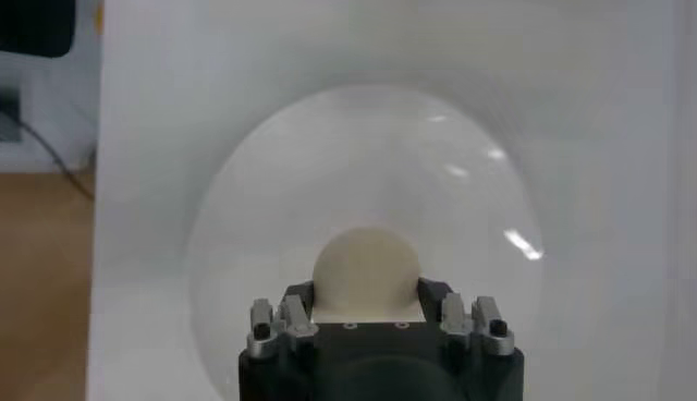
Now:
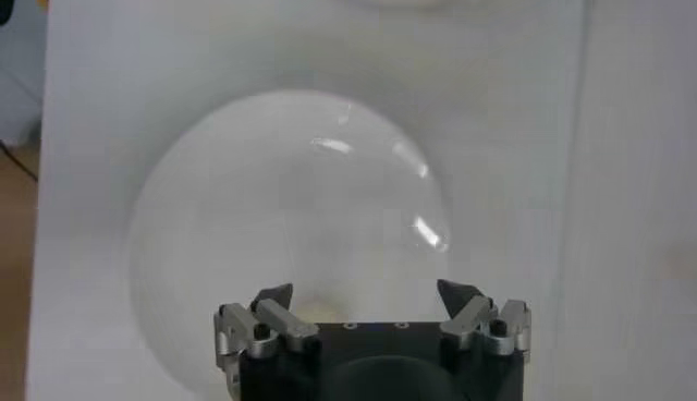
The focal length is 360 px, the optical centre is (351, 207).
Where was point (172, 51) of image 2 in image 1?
[228, 53]
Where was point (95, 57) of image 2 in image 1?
[150, 64]
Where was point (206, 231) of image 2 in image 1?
[268, 249]
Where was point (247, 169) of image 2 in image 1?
[311, 178]
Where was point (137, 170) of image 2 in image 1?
[194, 184]
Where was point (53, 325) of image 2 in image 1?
[111, 356]
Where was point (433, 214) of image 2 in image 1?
[524, 223]
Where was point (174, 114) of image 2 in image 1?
[232, 122]
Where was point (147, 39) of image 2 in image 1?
[202, 42]
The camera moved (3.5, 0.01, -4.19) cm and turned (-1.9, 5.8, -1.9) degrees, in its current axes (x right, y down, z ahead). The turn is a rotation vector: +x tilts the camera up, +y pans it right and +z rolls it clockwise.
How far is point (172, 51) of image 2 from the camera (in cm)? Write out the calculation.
Match in image 1: (228, 53)
Lens distortion: small
Without the rotation = (228, 53) rotated by (1.9, -5.8, 1.9) degrees = (189, 27)
Disparity in y = 27 − 51 = -24 px
Pixels from centre = 27 − 207 = -180 px
Depth = (focal length × move down − pixels from centre × move ahead) / disparity = (360 × 0.01 − (-180) × (-4.19)) / (-24) = (3.6 − 754.2) / (-24) = -750.6 / (-24) = 31.3 cm
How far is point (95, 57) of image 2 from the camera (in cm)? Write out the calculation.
Match in image 1: (150, 64)
Lens distortion: small
Without the rotation = (150, 64) rotated by (1.9, -5.8, 1.9) degrees = (101, 32)
Disparity in y = 32 − 57 = -25 px
Pixels from centre = 32 − 207 = -175 px
Depth = (focal length × move down − pixels from centre × move ahead) / disparity = (360 × 0.01 − (-175) × (-4.19)) / (-25) = (3.6 − 733.25) / (-25) = -729.65 / (-25) = 29.2 cm
